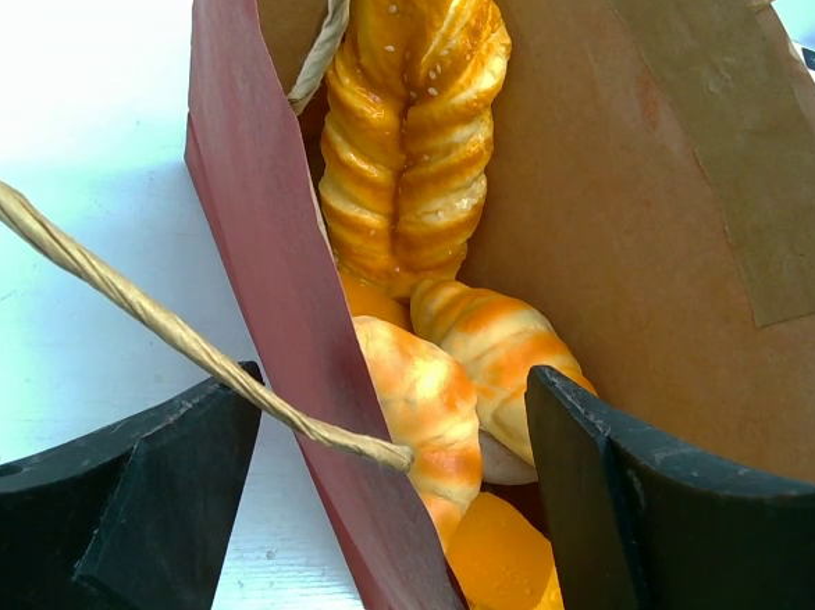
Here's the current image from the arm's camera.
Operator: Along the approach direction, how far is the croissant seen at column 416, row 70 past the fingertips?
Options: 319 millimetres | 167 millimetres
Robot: 167 millimetres
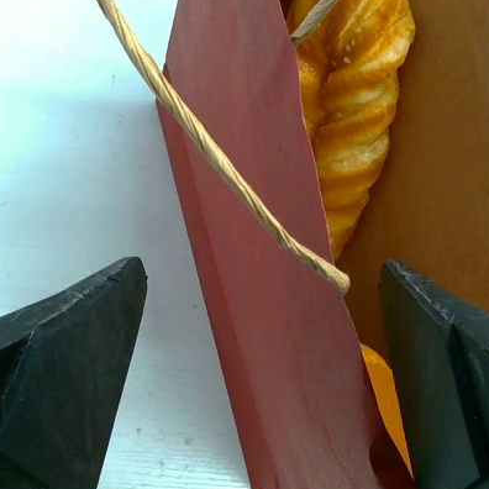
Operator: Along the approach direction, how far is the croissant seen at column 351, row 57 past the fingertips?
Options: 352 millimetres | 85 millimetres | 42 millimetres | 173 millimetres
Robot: 173 millimetres
